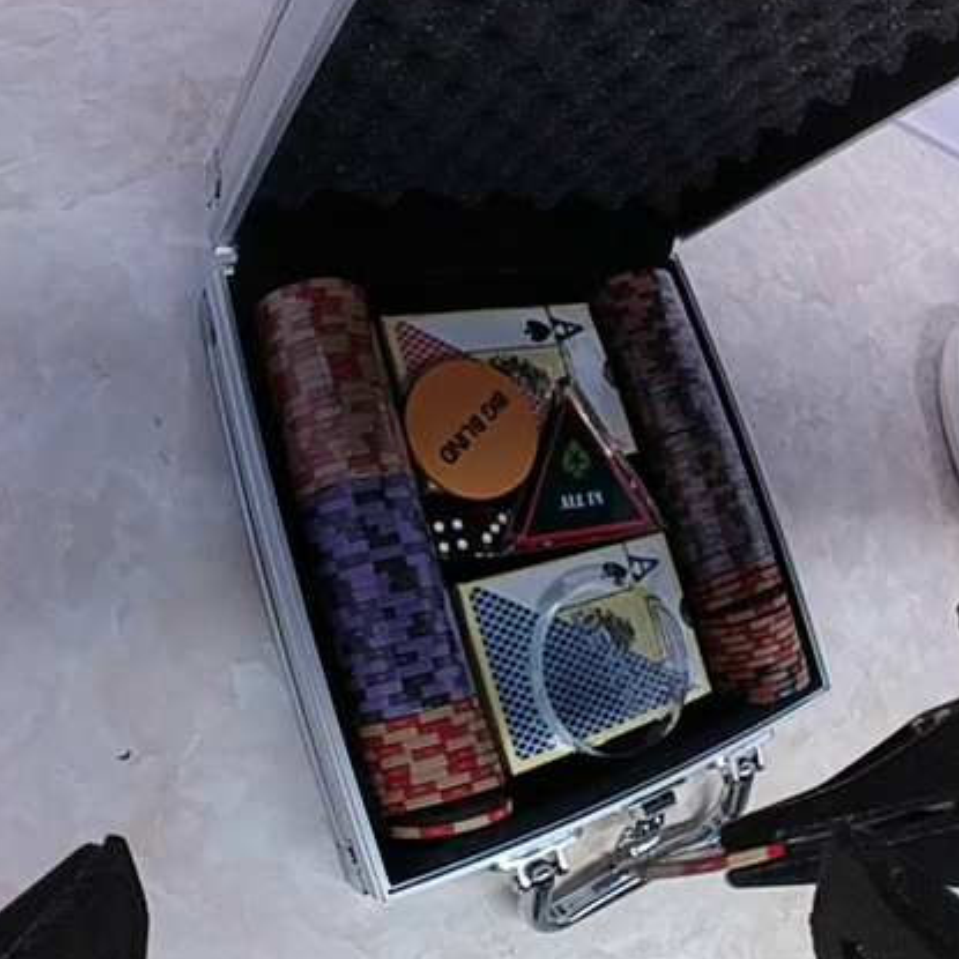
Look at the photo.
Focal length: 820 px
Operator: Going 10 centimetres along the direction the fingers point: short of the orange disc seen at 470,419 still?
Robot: yes
